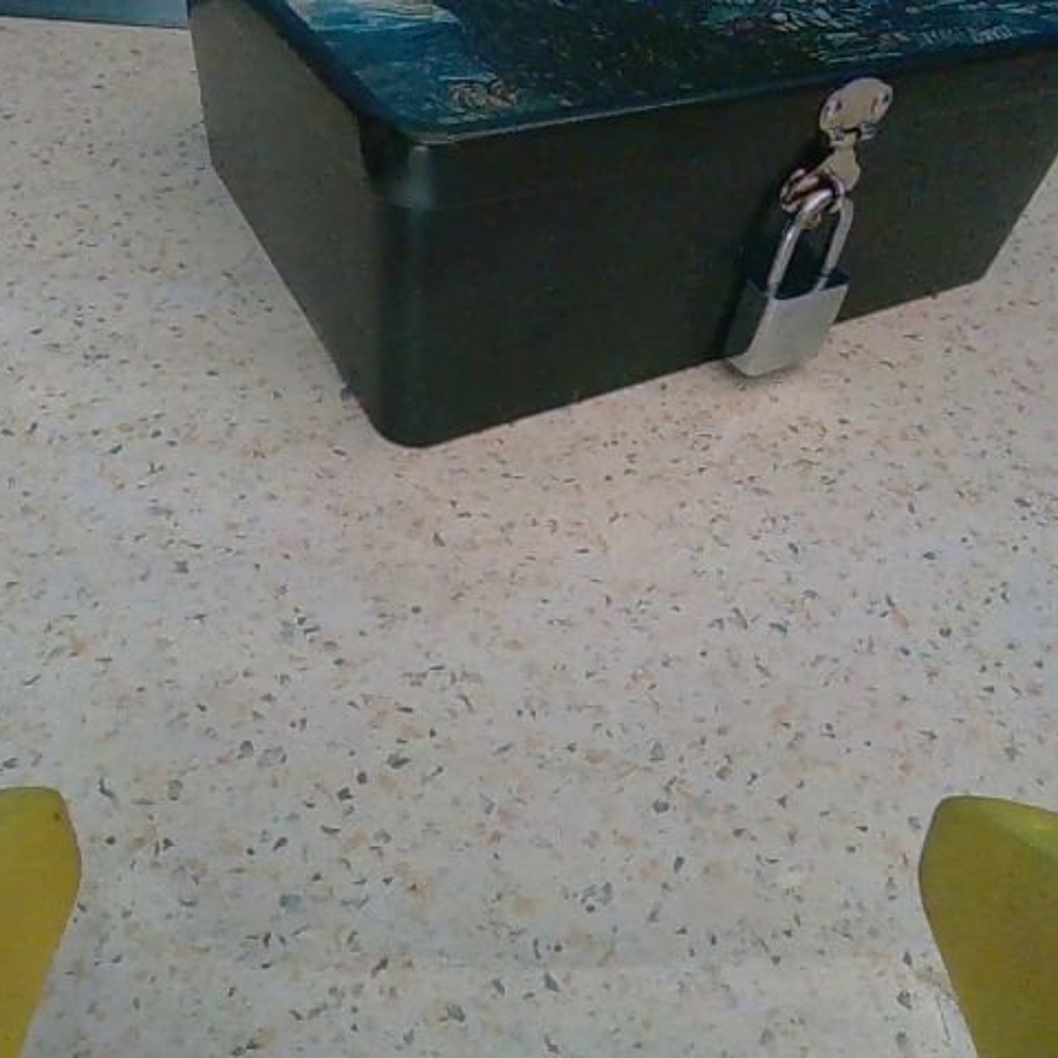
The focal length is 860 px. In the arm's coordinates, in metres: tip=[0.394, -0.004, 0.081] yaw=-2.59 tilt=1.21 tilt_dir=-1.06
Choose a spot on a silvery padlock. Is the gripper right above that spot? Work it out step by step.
Silvery padlock: pixel (779, 331)
Spot straight below the gripper: (452, 1002)
Offset right in the picture: about 0.086 m
Offset up in the picture: about 0.168 m
Picture right, in the arm's axes = (cos(yaw), sin(yaw)) = (cos(-2.59), sin(-2.59)) = (-0.852, -0.524)
Picture up, in the arm's axes = (-sin(yaw), cos(yaw)) = (0.524, -0.852)
Move = offset right * picture right + offset up * picture up = 0.086 * (-0.852, -0.524) + 0.168 * (0.524, -0.852) = (0.015, -0.188) m
Goal = tip + move = (0.394, -0.004) + (0.015, -0.188) = (0.409, -0.192) m
Distance to move = sqrt(0.015^2 + (-0.188)^2) = 0.189 m
Lined up (within 0.02 m)? 0.189 >= 0.02, so no
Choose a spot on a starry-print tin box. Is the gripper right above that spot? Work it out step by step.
Starry-print tin box: pixel (523, 208)
Spot straight below the gripper: (452, 1002)
Offset right in the picture: about 0.006 m
Offset up in the picture: about 0.138 m
Picture right, in the arm's axes = (cos(yaw), sin(yaw)) = (cos(-2.59), sin(-2.59)) = (-0.852, -0.524)
Picture up, in the arm's axes = (-sin(yaw), cos(yaw)) = (0.524, -0.852)
Move = offset right * picture right + offset up * picture up = 0.006 * (-0.852, -0.524) + 0.138 * (0.524, -0.852) = (0.067, -0.121) m
Goal = tip + move = (0.394, -0.004) + (0.067, -0.121) = (0.461, -0.125) m
Distance to move = sqrt(0.067^2 + (-0.121)^2) = 0.138 m
Lined up (within 0.02 m)? 0.138 >= 0.02, so no
